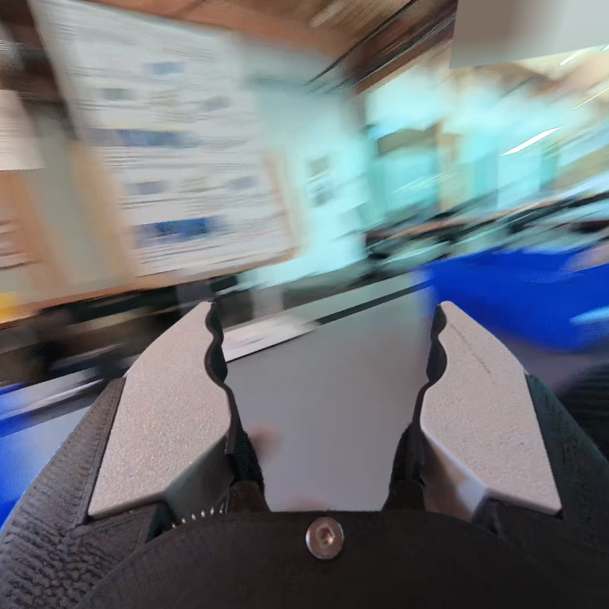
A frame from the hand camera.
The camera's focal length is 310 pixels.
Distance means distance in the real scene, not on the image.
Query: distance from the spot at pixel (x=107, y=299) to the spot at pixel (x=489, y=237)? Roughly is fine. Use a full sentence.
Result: The real-world distance between the spot at pixel (x=107, y=299) and the spot at pixel (x=489, y=237) is approximately 182 inches.
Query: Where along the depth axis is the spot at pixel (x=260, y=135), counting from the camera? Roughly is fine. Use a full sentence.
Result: The estimated depth of the spot at pixel (x=260, y=135) from the camera is 25 inches.
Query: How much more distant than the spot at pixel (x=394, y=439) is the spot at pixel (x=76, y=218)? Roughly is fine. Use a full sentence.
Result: How much farther the spot at pixel (x=76, y=218) is than the spot at pixel (x=394, y=439) from the camera: 189 inches.
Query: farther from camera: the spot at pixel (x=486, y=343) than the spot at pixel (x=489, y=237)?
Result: no
